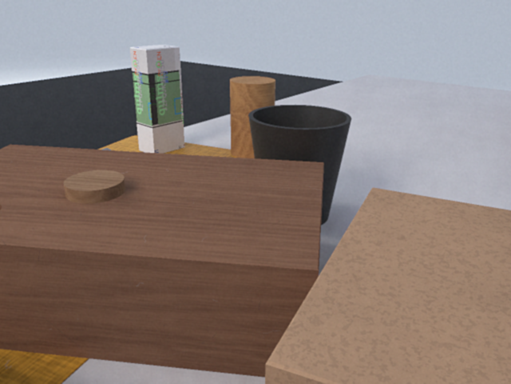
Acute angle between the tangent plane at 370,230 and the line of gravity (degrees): 90
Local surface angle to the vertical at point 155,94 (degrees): 0
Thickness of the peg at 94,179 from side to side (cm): 3.0
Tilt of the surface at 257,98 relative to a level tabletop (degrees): 90
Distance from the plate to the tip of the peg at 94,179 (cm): 0.7
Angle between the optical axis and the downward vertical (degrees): 67
